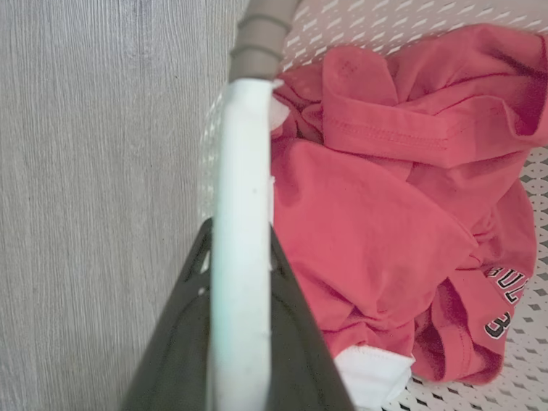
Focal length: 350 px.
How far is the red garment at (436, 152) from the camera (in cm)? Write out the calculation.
Physical size ≈ 17.1 cm
Edge pixels: (387, 349), (468, 27)
Size in pixels = √((468 − 387)² + (349 − 27)²) = 332 px
Depth = focal length × physical size / size in pixels = 350 × 17.1 / 332 = 18.0 cm
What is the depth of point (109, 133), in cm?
42.6
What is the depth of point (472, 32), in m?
0.167
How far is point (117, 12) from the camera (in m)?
0.419
